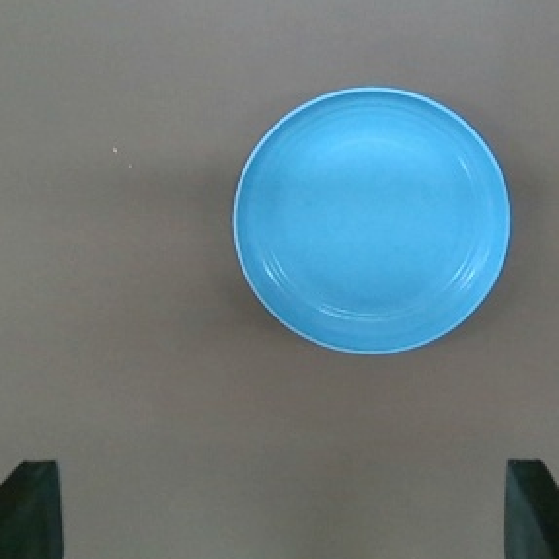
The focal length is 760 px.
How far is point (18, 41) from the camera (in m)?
0.538
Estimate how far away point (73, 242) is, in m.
0.573
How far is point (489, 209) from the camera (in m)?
0.540
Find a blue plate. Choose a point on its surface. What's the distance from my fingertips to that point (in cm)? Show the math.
Where the fingertips would meet: pixel (285, 477), depth: about 16.4 cm
Blue plate: pixel (372, 197), depth: about 55.4 cm
Ahead = object depth - fingertip depth = 55.4 - 16.4 = 39.0 cm
Right of the fingertips: about 3.9 cm
Down from the fingertips: about -5.8 cm
Straight-line distance = sqrt(ahead^2 + right^2 + down^2) = sqrt(39.0^2 + 3.9^2 + (-5.8)^2) = 39.6 cm
